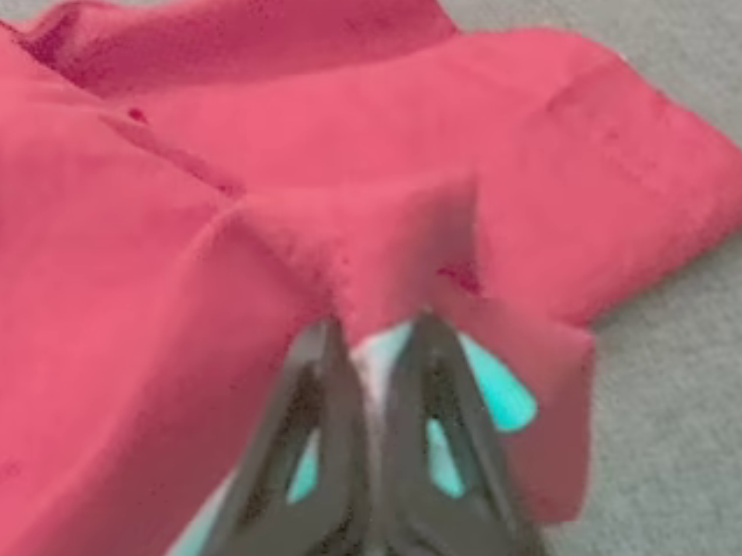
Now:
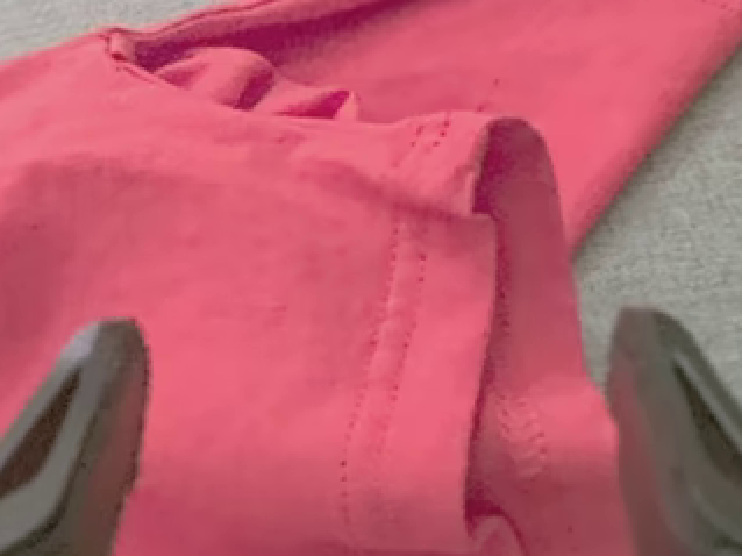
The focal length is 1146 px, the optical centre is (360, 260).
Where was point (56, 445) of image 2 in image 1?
on the gripper
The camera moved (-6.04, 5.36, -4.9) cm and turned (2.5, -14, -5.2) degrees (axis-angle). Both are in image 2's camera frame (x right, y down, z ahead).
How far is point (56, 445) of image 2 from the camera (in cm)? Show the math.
Match in image 1: it moves with the camera, so can't triangulate
Estimated depth ≈ 8.9 cm
